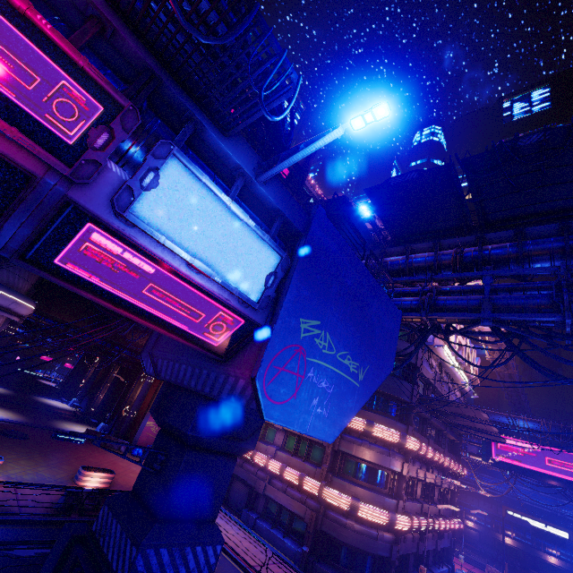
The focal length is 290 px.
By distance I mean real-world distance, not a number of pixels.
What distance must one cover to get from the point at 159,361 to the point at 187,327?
180 inches

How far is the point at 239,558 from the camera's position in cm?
1644

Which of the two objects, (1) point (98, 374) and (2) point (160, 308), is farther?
(1) point (98, 374)

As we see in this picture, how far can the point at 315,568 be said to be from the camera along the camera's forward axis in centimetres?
1742

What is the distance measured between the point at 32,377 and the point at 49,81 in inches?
2742

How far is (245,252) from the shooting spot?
21.0 feet

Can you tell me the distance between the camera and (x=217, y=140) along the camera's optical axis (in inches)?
248

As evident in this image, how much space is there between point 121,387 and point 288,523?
27.4 m

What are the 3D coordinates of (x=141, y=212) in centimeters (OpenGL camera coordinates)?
(-248, 127, -492)

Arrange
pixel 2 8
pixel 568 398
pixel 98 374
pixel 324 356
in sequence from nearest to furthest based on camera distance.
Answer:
pixel 2 8 < pixel 324 356 < pixel 98 374 < pixel 568 398

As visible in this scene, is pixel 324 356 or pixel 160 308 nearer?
pixel 160 308

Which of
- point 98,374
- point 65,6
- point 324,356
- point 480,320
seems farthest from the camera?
point 98,374

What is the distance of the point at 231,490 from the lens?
24.5 m

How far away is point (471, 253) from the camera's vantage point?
46.9 feet

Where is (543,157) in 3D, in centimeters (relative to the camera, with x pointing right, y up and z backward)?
(861, 433, -958)

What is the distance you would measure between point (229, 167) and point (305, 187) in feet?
206

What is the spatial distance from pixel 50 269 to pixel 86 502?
17.4 metres

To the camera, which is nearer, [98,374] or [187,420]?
[187,420]

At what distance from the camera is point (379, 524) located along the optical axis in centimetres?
1805

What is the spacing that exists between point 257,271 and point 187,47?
13.7m

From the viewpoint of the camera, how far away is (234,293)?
6.22 metres

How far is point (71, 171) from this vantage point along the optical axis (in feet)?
13.6

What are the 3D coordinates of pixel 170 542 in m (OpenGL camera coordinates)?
(-3.18, -7.01, -7.86)
